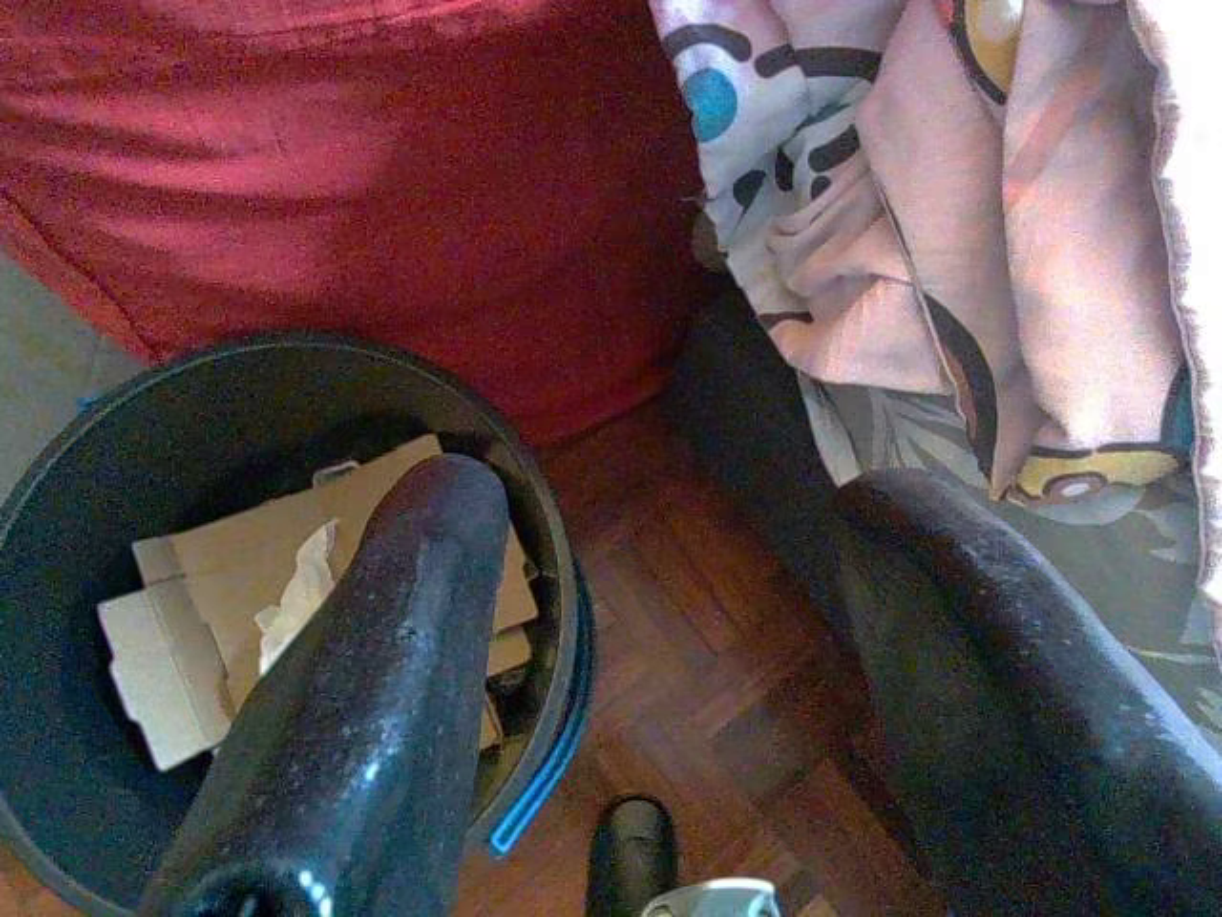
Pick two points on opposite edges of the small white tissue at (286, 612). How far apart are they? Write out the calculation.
Actual span ≈ 9.1 cm
Opposite edges: (260, 654), (335, 537)
Span in the image = √((335 − 260)² + (654 − 537)²) = 139 px
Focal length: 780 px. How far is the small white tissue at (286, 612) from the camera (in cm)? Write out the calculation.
Depth = focal length × actual span ÷ span in the image = 780 × 9.1 ÷ 139 = 51.1 cm
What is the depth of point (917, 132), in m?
0.268
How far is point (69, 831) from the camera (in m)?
0.378
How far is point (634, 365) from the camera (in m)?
0.640
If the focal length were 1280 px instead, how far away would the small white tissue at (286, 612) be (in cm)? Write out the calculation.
Depth = focal length × actual span ÷ span in the image = 1280 × 9.1 ÷ 139 = 83.8 cm
